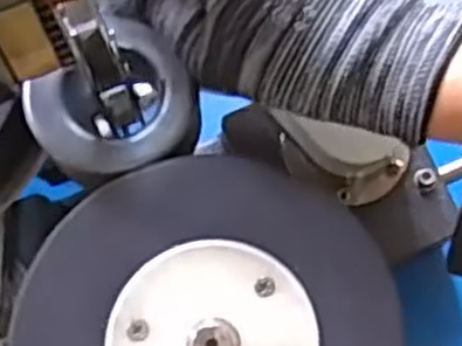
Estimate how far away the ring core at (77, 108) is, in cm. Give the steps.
Edge pixels: (51, 161), (179, 59)
Actual size ~ 5.9 cm
Apparent size = sqrt((179 - 51)**2 + (161 - 59)**2) = 164 px
Focal length ~ 850 px
Depth = focal length * actual size / apparent size = 850 * 5.9 / 164 = 30.6 cm
